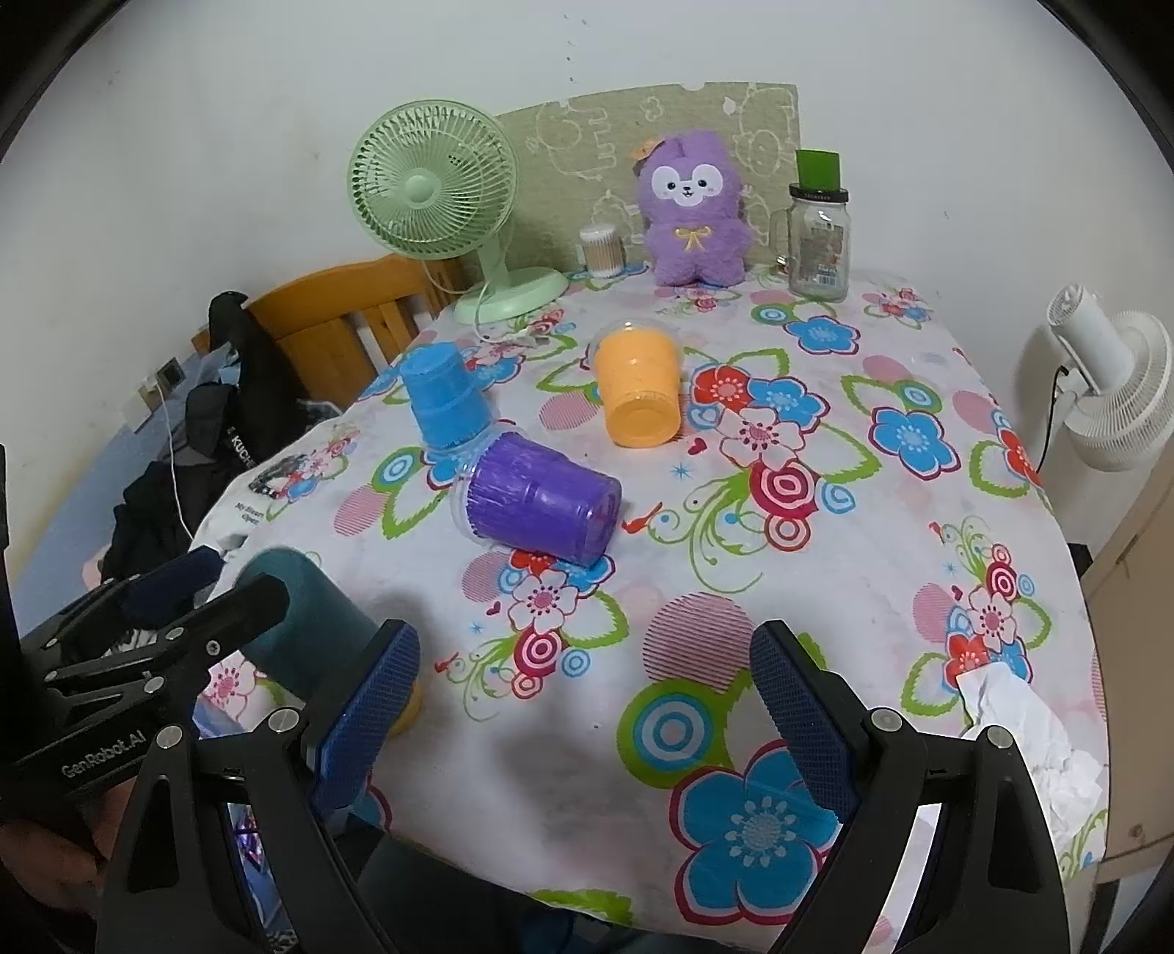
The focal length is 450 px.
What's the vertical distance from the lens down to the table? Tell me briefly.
It's 8.7 inches up.
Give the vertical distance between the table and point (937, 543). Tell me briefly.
Its height is 0.0 inches.
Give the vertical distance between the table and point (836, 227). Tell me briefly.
It's 3.9 inches up.
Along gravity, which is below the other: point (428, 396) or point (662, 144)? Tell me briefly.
It's point (428, 396).
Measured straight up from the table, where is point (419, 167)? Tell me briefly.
Its height is 9.4 inches.
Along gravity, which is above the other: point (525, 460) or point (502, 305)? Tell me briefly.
It's point (525, 460).
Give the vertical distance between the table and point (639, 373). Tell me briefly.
It's 2.1 inches up.
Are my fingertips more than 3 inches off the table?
yes
